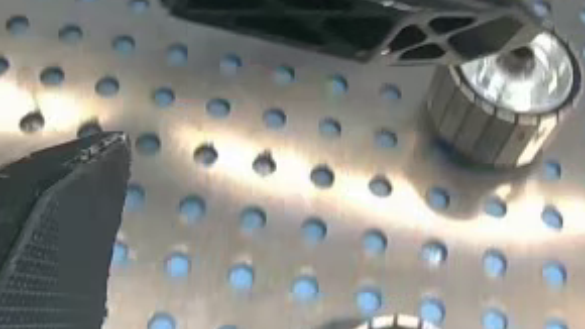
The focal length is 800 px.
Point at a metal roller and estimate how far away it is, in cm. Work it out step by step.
Pixel: (493, 107)
Edge pixels: (438, 132), (580, 82)
Span in pixels = sqrt((580 - 438)**2 + (132 - 82)**2) = 151 px
Real span ~ 4.5 cm
Distance = focal length * real span / span in pixels = 800 * 4.5 / 151 = 23.8 cm
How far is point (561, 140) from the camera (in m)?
0.25
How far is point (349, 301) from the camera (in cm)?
21.3
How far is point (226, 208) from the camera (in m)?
0.23
